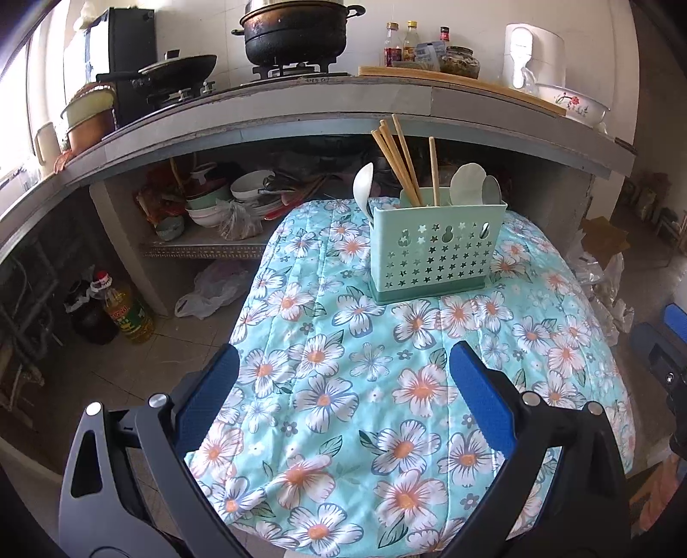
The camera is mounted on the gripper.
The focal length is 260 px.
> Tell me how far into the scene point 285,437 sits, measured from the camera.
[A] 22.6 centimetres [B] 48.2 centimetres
A
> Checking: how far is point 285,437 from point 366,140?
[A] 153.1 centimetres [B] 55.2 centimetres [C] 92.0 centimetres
C
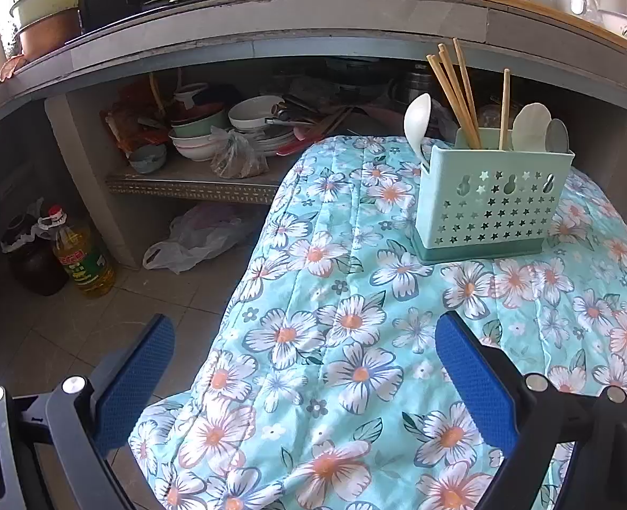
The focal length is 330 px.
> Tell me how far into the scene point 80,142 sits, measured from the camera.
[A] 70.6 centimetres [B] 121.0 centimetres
A
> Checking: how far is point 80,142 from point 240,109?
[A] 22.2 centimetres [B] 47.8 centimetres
B
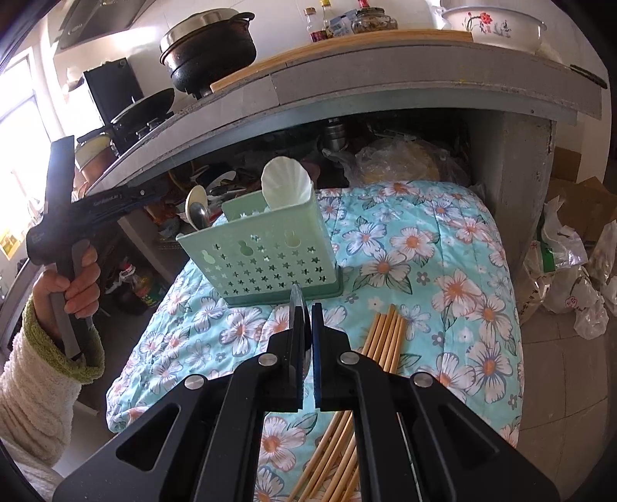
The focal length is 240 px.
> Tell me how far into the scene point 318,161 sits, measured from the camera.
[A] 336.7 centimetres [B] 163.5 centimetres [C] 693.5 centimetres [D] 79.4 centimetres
D
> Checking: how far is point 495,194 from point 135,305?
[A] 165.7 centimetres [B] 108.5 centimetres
A
